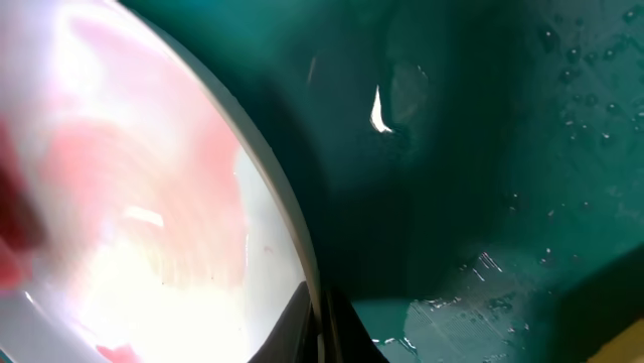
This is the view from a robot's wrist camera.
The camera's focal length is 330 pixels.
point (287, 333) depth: 6 cm
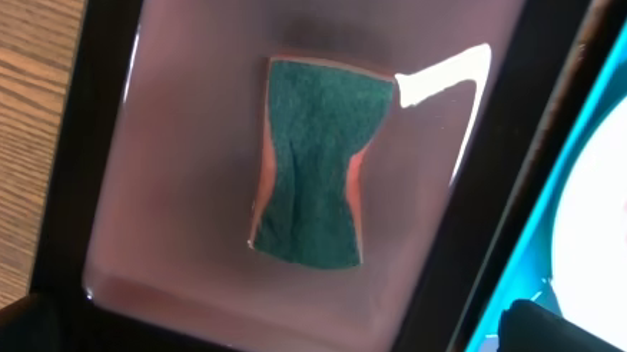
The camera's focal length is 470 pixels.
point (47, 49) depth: 22 cm
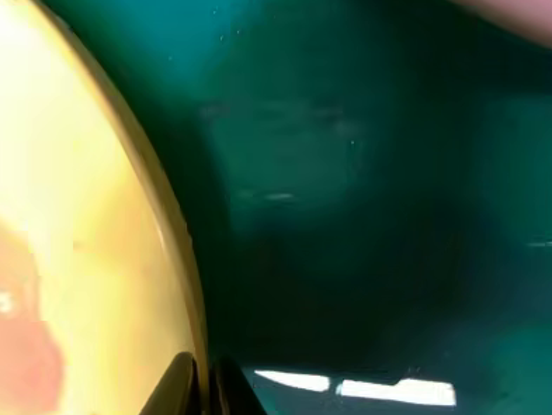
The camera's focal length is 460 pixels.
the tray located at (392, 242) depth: 9 cm
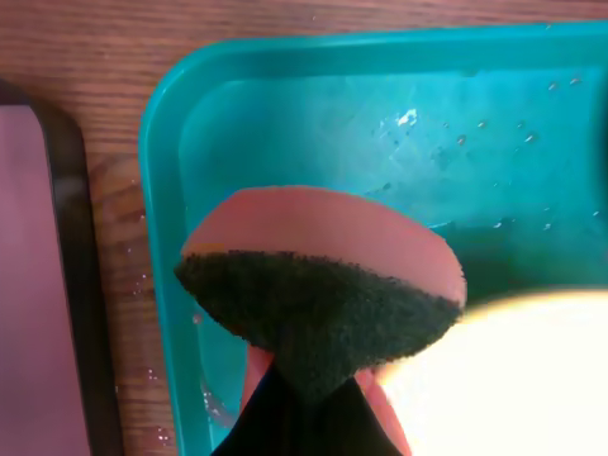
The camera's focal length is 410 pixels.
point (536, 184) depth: 21 cm
